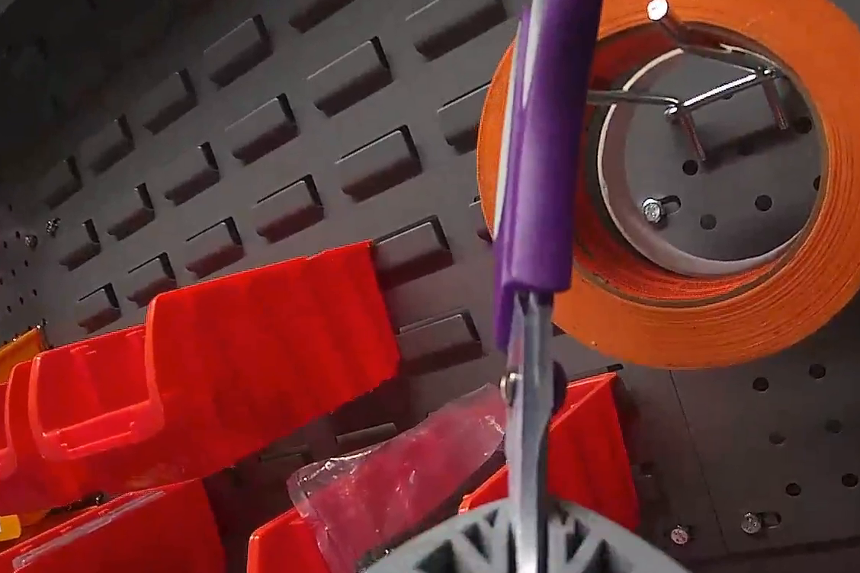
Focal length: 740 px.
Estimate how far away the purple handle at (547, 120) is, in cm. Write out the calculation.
True size ≈ 1.3 cm
Edge pixels: (506, 116), (583, 125)
Apparent size = sqrt((583 - 506)^2 + (125 - 116)^2) = 78 px
Distance = focal length * true size / apparent size = 740 * 1.3 / 78 = 12.3 cm
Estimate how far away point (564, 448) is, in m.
0.290
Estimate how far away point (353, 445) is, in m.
0.441
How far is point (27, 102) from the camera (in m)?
0.542
